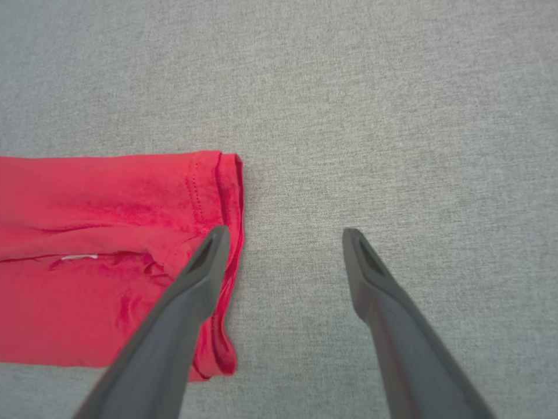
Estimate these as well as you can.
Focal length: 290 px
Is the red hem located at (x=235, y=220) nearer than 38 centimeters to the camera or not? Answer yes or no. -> Yes
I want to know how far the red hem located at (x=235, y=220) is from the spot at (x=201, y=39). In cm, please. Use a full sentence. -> The Euclidean distance from the red hem located at (x=235, y=220) to the spot at (x=201, y=39) measures 13.9 centimeters.
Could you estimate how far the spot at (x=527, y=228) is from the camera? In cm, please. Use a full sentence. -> The distance from the camera to the spot at (x=527, y=228) comes out to 14.2 centimeters.
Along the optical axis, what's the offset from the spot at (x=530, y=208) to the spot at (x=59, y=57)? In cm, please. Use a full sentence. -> The front-to-back separation from the spot at (x=530, y=208) back to the spot at (x=59, y=57) is 8.4 centimeters.
